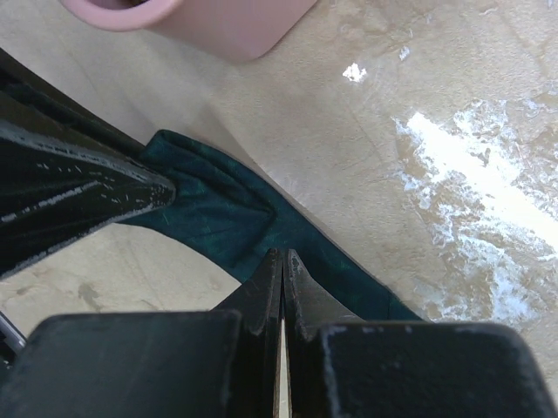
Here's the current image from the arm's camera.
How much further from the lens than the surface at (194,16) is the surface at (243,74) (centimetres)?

7.1 cm

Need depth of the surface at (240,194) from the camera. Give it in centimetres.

16.9 cm

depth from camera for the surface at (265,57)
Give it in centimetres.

16.5 cm

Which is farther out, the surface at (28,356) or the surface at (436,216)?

the surface at (436,216)

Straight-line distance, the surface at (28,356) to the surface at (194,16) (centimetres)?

9.8 cm

